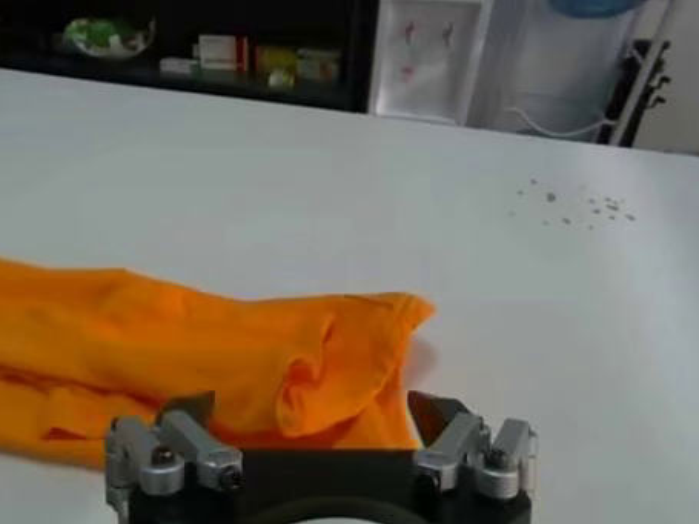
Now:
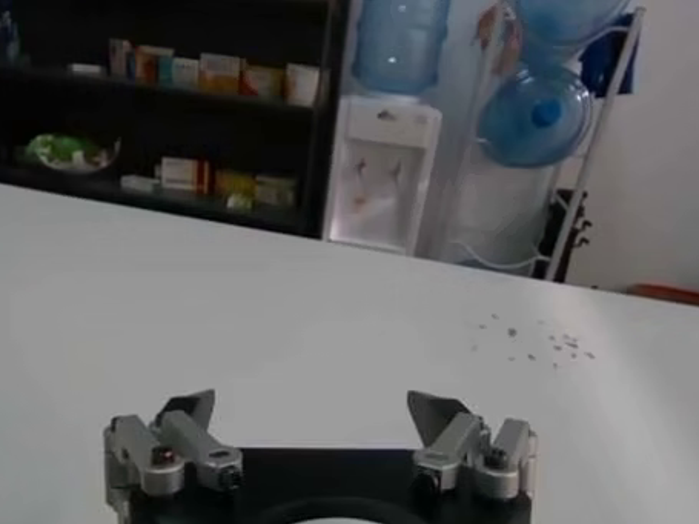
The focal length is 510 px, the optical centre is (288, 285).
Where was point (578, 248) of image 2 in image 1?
[651, 109]
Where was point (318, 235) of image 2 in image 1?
[364, 110]
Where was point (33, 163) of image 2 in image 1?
[71, 51]
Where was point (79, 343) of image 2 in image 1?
[138, 222]
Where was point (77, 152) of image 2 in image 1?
[113, 37]
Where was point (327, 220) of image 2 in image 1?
[374, 93]
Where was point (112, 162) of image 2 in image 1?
[150, 44]
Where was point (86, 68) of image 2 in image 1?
out of view
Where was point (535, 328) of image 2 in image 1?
[576, 192]
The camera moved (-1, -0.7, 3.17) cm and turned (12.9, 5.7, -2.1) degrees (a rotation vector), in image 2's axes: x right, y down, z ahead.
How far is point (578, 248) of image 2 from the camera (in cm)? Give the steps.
In image 1: (651, 109)
Lens distortion: small
With the camera's turn undone = (651, 109) rotated by (-12.9, -5.7, 2.1) degrees = (569, 248)
Shift in x = 569 − 578 = -9 px, too small to triangulate
Estimated depth ≈ 176.4 cm
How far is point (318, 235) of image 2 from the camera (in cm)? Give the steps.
In image 1: (364, 110)
Lens distortion: small
With the camera's turn undone = (364, 110) rotated by (-12.9, -5.7, 2.1) degrees = (314, 234)
Shift in x = 314 − 318 = -4 px, too small to triangulate
Estimated depth ≈ 169.7 cm
